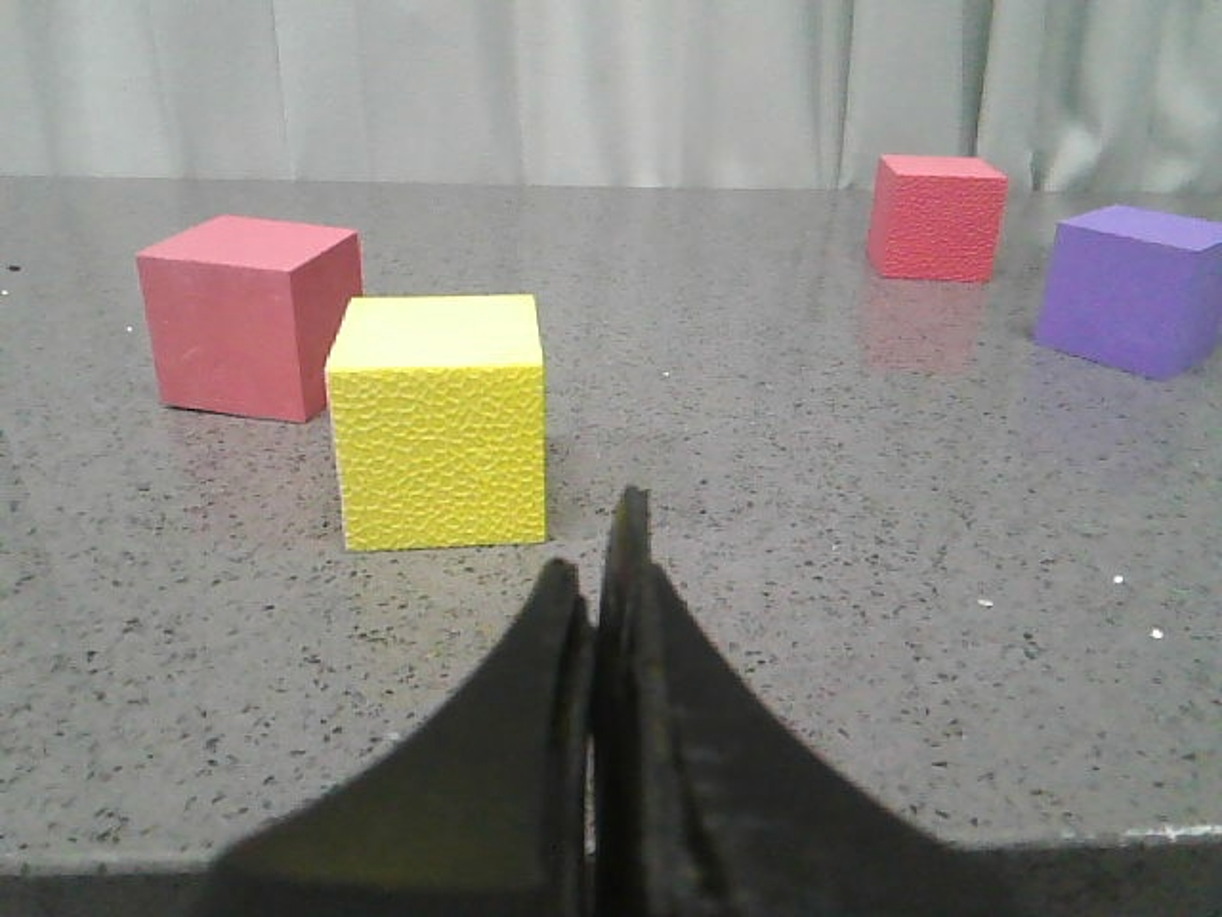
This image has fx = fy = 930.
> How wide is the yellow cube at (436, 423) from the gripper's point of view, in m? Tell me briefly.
The width of the yellow cube at (436, 423) is 0.059m.
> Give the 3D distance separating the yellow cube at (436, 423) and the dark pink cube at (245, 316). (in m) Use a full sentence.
The Euclidean distance from the yellow cube at (436, 423) to the dark pink cube at (245, 316) measures 0.120m.
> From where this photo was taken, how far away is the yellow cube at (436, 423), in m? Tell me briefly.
The scene depth at the yellow cube at (436, 423) is 0.266m.
